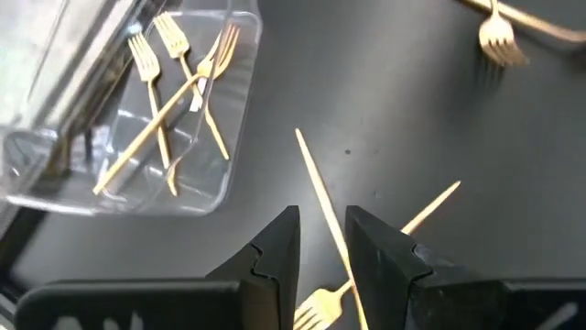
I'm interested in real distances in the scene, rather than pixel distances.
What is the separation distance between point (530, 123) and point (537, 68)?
5.2 centimetres

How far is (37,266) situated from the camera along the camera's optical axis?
11.99 inches

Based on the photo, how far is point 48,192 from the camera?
320 millimetres

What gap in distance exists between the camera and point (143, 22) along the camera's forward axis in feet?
1.144

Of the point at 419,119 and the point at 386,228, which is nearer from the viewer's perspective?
the point at 386,228

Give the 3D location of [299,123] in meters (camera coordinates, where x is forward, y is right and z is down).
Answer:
(0.287, 0.004, -0.043)

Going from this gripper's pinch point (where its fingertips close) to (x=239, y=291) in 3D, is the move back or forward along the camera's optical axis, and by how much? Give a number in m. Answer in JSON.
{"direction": "back", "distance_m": 0.075}

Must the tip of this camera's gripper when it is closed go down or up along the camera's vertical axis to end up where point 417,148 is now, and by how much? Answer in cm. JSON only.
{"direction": "up", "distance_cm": 3.6}

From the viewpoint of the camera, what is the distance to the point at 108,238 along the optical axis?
29.6 cm

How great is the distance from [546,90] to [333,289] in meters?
0.245

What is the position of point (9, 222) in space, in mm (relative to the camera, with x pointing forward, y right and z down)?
(310, -302, 57)

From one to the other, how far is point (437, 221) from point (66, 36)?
44.2cm

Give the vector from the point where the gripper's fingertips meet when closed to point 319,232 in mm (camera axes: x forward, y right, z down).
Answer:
(148, 10, 37)

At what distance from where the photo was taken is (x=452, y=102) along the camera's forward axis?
0.262 metres

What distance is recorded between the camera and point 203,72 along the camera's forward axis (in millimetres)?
315

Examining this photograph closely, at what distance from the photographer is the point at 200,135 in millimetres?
303

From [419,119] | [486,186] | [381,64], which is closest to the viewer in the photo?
[486,186]

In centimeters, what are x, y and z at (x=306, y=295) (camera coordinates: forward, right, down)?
(24.6, 0.9, 10.6)

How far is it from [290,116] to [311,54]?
0.071 m

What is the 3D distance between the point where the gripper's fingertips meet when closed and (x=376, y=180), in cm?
16.1

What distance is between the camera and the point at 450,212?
24.0cm

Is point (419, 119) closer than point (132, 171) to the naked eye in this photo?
Yes

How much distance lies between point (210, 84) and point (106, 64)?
0.432ft

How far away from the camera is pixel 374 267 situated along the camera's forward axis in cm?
7.7

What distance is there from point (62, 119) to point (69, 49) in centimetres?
8.5

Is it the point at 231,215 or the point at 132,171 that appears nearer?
the point at 231,215

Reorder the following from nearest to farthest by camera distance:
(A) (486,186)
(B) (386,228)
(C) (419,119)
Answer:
(B) (386,228) < (A) (486,186) < (C) (419,119)
